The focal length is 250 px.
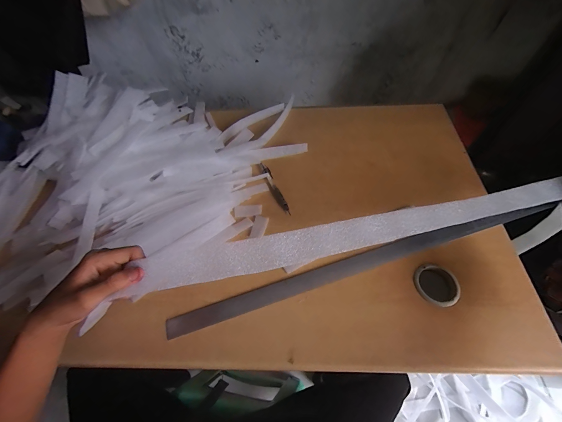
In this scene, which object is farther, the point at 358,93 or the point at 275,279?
the point at 358,93

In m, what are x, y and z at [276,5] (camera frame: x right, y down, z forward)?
(-0.016, -0.776, 0.955)

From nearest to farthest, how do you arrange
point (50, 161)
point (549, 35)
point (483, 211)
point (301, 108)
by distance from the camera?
point (483, 211) → point (50, 161) → point (301, 108) → point (549, 35)

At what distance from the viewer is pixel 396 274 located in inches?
16.28

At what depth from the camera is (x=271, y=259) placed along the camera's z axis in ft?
0.985

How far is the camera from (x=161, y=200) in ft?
1.511

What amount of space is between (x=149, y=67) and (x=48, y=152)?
2.724 feet

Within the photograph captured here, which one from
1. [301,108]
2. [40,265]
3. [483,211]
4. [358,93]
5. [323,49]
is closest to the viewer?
[483,211]

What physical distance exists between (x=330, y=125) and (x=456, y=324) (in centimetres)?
48.2

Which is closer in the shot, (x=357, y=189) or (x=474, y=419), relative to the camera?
(x=357, y=189)

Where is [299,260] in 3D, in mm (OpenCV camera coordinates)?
(23, 60, 305)

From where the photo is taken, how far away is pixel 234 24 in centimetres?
100.1

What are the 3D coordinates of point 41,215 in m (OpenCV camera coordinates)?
(-0.441, 0.008, 0.466)

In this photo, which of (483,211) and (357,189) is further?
(357,189)

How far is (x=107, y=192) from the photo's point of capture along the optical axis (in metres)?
0.448

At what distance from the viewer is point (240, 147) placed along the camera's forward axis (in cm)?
53.4

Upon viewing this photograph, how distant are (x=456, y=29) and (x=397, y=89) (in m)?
0.292

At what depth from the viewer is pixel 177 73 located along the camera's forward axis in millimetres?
1169

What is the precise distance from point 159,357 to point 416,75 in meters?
1.405

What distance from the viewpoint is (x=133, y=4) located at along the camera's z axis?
0.832 meters

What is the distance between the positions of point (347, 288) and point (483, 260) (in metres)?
0.234

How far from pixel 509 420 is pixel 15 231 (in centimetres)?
144.1

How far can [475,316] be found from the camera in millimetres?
382
